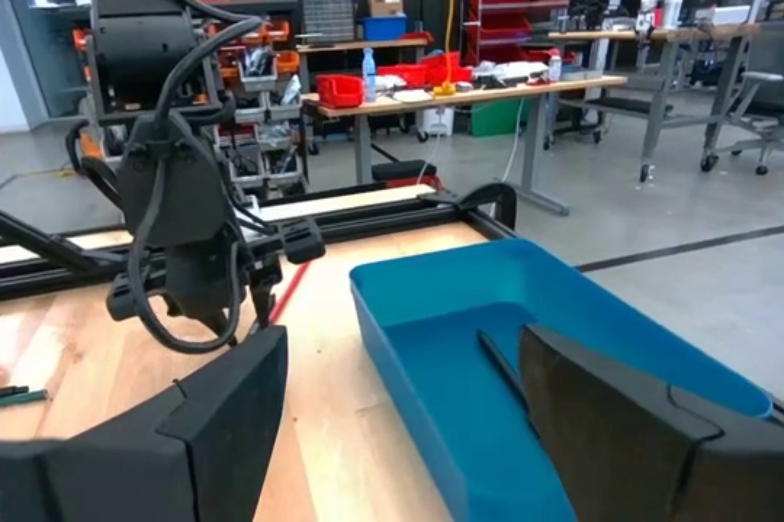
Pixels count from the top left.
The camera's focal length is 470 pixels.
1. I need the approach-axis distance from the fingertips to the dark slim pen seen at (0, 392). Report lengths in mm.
230 mm
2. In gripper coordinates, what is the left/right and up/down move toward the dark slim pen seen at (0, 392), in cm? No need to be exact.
left 31 cm, then down 18 cm
